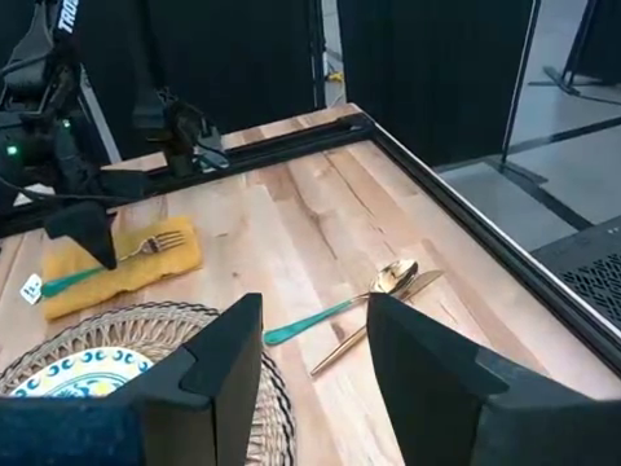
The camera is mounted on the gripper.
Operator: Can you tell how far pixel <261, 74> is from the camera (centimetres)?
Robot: 151.4cm
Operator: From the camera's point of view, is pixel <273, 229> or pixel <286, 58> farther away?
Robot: pixel <286, 58>
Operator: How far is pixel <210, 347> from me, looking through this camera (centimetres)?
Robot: 7.2cm
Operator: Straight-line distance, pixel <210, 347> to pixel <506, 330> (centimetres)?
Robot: 45.8cm
